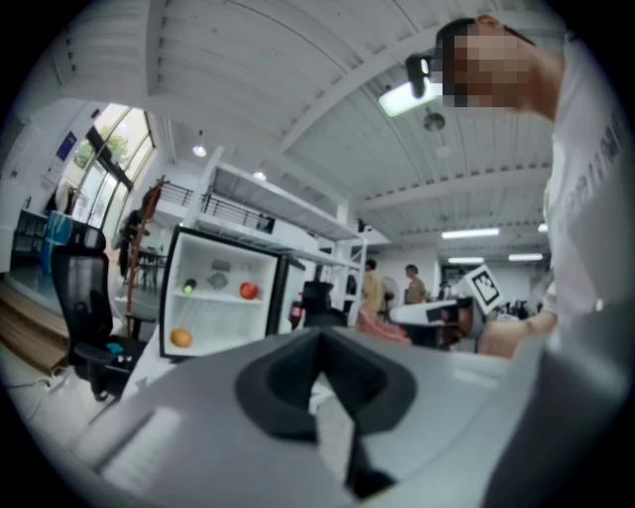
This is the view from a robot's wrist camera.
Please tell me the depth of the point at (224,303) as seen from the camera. 2.1 ft
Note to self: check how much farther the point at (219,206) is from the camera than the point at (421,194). 9.8 ft
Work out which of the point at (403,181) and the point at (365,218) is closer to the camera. The point at (403,181)
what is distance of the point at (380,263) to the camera 17.4 ft
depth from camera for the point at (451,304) 0.6 ft
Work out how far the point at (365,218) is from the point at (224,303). 10.5 ft
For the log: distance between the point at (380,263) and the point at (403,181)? 12.1 ft
